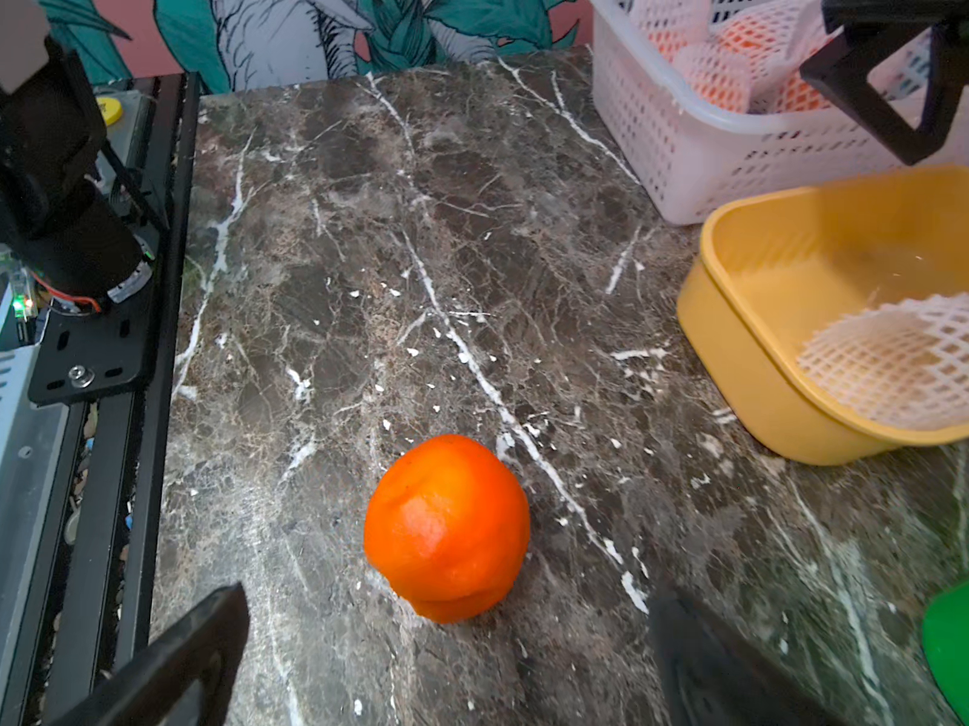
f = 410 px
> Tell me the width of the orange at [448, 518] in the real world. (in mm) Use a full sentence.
The breadth of the orange at [448, 518] is about 68 mm.
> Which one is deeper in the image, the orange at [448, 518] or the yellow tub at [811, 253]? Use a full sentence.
Of the two, the yellow tub at [811, 253] and the orange at [448, 518], the farther is the yellow tub.
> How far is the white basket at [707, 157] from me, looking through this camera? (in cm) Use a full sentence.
The camera sees the white basket at [707, 157] at a depth of 27.9 cm.
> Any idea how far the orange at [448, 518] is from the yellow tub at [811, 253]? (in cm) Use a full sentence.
Between the orange at [448, 518] and the yellow tub at [811, 253], the distance is 35.7 cm.
